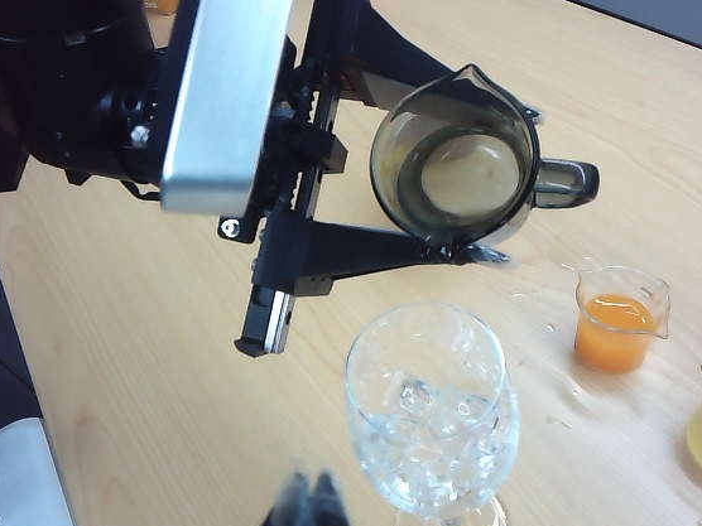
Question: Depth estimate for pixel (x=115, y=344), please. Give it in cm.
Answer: roughly 53.1cm

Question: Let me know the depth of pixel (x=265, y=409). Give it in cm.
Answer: roughly 45.8cm

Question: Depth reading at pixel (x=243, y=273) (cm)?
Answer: roughly 56.2cm

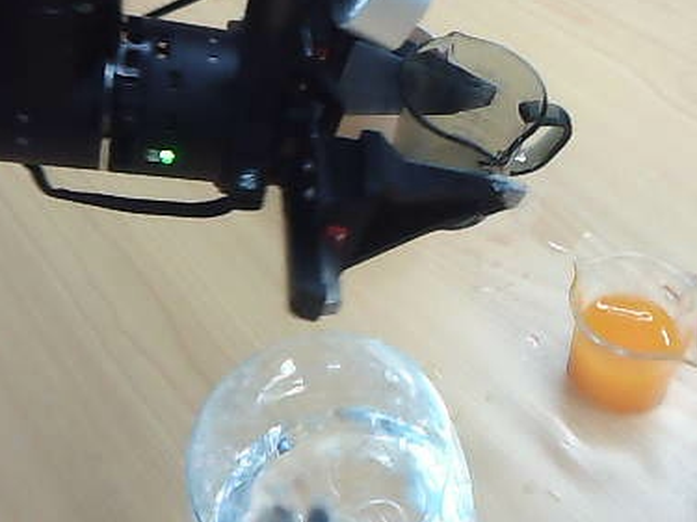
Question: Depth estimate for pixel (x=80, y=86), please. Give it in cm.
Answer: roughly 26.9cm

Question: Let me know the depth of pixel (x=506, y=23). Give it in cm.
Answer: roughly 62.1cm

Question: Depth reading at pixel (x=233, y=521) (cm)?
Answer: roughly 21.0cm

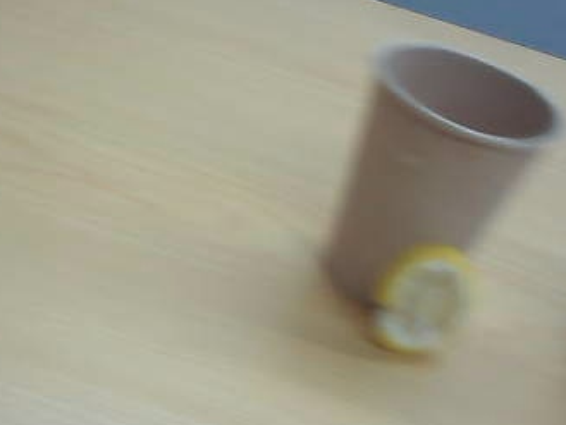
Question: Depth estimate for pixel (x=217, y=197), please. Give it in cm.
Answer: roughly 36.8cm

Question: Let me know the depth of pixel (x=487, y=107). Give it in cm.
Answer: roughly 32.6cm

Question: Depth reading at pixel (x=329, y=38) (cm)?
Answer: roughly 57.4cm

